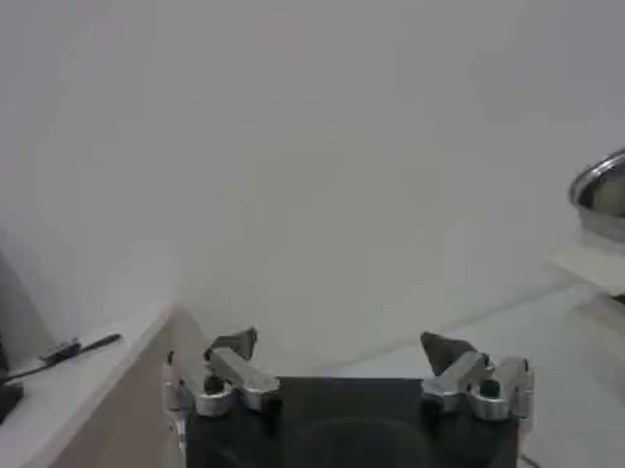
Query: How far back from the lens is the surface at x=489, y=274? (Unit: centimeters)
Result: Roughly 64.0 cm from the viewpoint.
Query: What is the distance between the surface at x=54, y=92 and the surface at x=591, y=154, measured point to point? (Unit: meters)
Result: roughly 0.766 m
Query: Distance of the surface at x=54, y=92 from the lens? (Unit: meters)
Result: The camera is 0.592 m from the surface at x=54, y=92.
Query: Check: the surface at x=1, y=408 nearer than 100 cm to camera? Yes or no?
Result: yes
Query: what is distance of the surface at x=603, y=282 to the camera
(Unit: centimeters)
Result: About 27.1 cm.
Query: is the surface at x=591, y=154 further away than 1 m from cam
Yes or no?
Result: no
